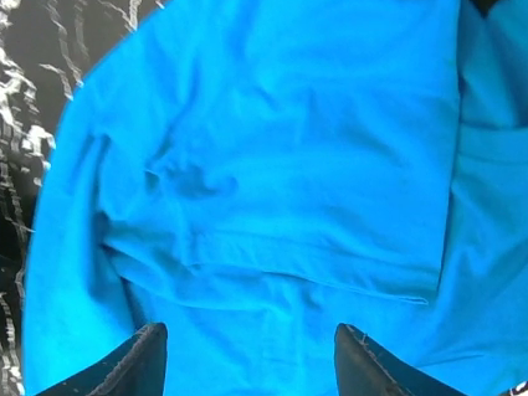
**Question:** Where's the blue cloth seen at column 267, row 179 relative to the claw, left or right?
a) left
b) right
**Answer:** b

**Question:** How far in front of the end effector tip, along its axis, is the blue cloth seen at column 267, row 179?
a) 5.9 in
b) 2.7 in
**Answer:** a

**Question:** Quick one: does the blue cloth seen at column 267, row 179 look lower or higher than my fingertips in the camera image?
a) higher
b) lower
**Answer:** a

